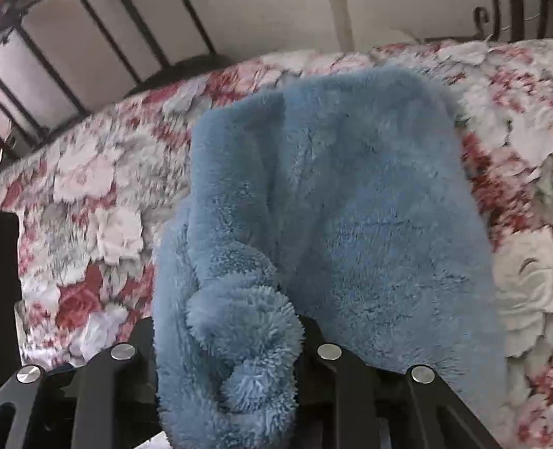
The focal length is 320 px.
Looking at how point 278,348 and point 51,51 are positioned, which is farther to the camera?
point 51,51

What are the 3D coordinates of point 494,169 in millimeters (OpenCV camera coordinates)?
(211, -48, 248)

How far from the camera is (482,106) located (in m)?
0.27

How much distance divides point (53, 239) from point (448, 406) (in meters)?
0.41

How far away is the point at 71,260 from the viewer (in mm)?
307

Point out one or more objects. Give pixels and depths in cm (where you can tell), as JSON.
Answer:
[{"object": "blue fleece garment", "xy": [333, 202]}, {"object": "dark metal rail", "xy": [129, 1], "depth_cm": 40.3}]

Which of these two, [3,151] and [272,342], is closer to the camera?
[272,342]

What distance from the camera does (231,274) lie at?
87 millimetres

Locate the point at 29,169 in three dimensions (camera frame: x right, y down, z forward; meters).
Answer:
(-0.430, -0.095, 0.426)

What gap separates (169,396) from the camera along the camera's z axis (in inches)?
2.66

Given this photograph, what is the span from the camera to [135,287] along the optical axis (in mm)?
286

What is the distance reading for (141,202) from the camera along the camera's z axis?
32.8 centimetres

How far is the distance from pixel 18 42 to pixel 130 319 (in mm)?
1003

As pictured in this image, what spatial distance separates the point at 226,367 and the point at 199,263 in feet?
0.10

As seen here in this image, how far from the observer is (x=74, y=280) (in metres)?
0.29

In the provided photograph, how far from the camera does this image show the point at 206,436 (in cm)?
6.3

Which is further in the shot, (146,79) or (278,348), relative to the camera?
(146,79)

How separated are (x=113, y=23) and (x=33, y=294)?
0.77 m
